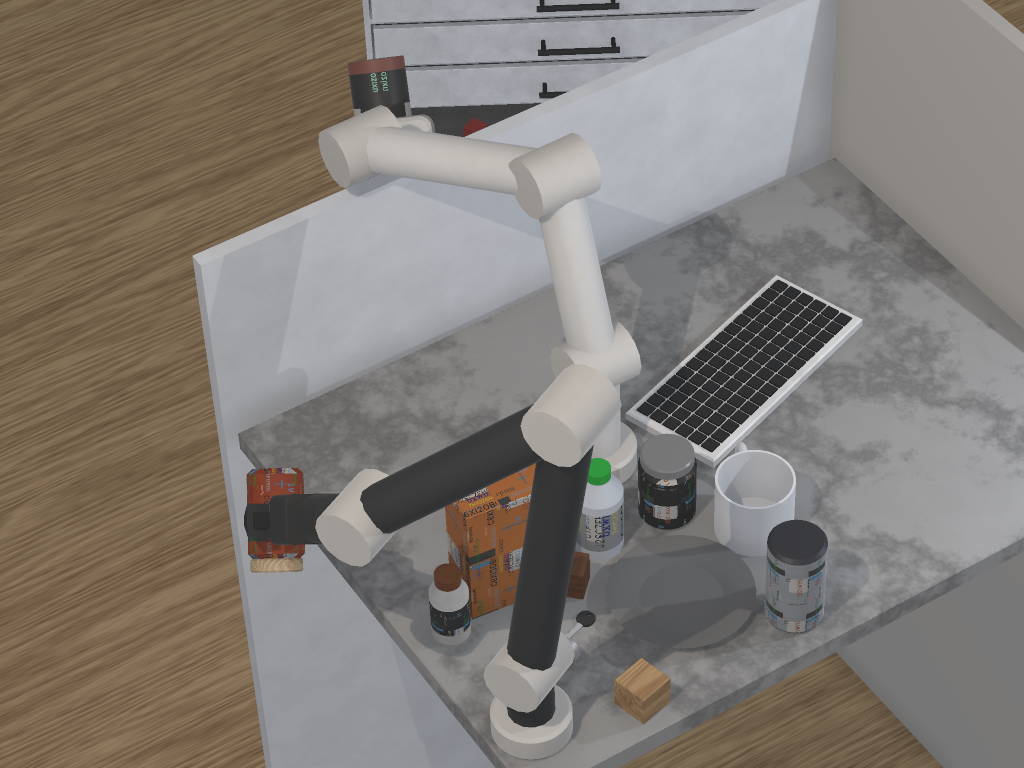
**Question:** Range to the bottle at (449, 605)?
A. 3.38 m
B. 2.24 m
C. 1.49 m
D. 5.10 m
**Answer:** A.

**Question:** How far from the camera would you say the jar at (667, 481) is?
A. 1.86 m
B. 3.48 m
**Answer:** B.

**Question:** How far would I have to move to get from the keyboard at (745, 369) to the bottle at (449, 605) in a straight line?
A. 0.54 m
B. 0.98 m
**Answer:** A.

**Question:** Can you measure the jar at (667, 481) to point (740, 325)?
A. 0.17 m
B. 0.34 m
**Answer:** B.

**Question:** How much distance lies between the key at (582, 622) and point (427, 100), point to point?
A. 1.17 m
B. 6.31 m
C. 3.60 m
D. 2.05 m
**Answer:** D.

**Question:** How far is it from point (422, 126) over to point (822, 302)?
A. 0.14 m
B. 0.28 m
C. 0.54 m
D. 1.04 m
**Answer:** C.

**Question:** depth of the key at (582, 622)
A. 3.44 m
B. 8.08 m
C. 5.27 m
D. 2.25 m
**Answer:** A.

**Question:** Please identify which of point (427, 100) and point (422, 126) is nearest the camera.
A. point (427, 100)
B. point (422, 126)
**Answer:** B.

